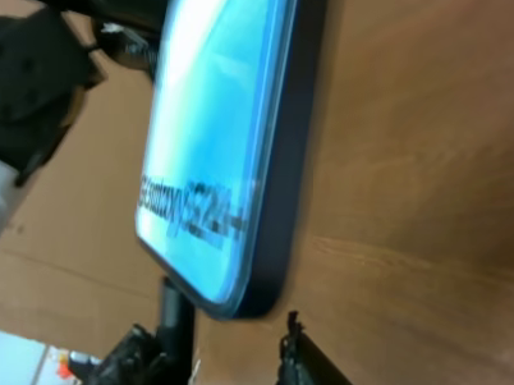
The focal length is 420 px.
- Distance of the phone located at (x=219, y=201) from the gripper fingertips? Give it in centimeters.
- about 4.8 centimeters
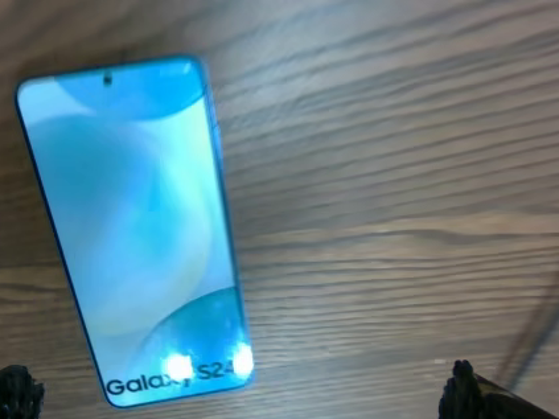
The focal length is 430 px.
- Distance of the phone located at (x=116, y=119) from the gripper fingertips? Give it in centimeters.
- about 11.9 centimeters
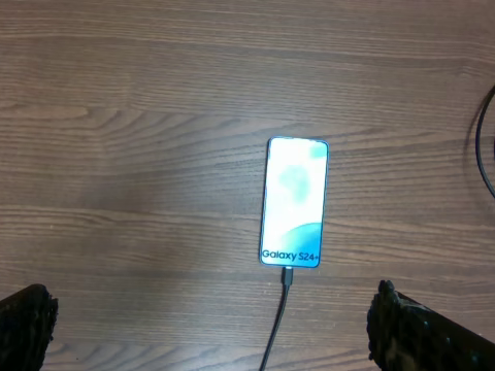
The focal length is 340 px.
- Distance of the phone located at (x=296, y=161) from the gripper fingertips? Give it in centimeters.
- about 33.9 centimeters
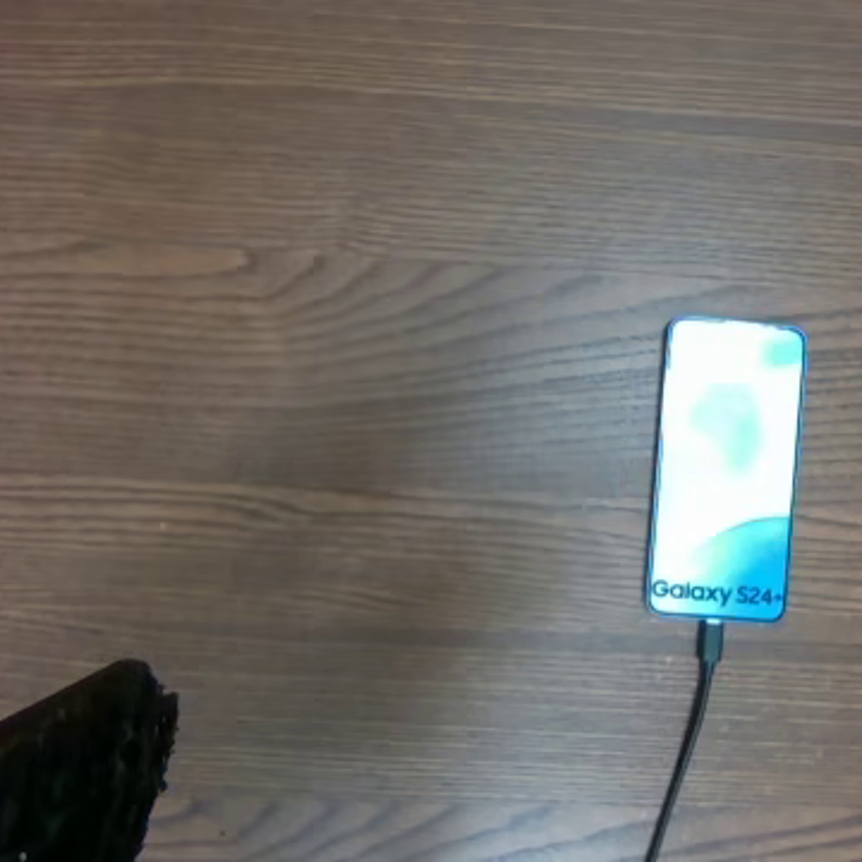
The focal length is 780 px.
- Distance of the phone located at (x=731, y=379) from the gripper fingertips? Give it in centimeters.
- about 33.9 centimeters
